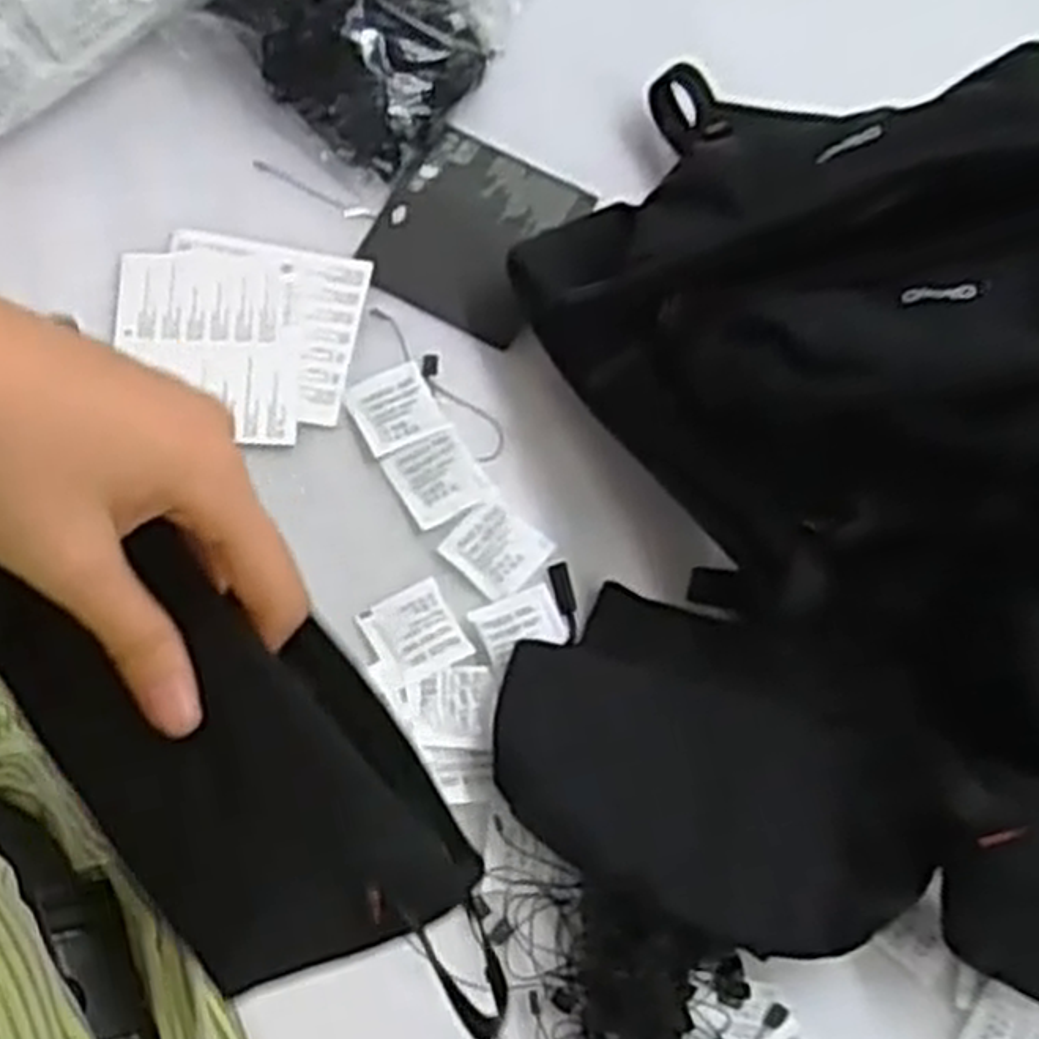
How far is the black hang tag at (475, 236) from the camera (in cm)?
61.1
